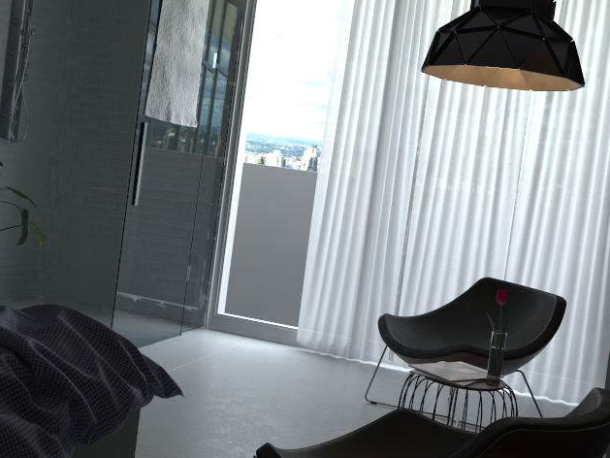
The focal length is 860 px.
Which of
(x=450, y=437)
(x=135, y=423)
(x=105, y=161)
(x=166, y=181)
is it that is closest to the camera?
(x=450, y=437)

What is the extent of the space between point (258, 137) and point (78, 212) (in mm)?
1452

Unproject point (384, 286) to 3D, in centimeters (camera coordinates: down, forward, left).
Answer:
(35, 520, -48)

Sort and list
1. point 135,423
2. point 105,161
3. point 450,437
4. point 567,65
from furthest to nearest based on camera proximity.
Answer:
point 105,161, point 567,65, point 135,423, point 450,437

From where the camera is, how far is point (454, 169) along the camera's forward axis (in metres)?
5.06

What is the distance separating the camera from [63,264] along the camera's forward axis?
15.3ft

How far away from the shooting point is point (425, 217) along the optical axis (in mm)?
5144

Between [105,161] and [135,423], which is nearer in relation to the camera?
[135,423]

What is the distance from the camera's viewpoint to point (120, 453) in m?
2.69

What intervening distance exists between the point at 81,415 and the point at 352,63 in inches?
139

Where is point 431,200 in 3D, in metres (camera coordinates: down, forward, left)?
(-0.17, 5.16, -0.76)

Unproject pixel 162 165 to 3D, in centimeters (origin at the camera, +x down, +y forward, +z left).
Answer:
(-36, 482, 80)

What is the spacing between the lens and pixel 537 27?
9.73 feet

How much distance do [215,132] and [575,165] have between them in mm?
2191

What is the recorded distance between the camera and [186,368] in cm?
460

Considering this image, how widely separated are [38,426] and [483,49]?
6.18 feet

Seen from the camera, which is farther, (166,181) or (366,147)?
(366,147)

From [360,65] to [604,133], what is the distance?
1.49m

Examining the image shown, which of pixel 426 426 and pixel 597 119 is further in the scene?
pixel 597 119

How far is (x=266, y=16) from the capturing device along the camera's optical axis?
5.57 metres

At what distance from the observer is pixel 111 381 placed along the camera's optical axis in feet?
7.69

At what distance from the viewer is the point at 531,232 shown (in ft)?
16.3

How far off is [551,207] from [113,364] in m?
3.19
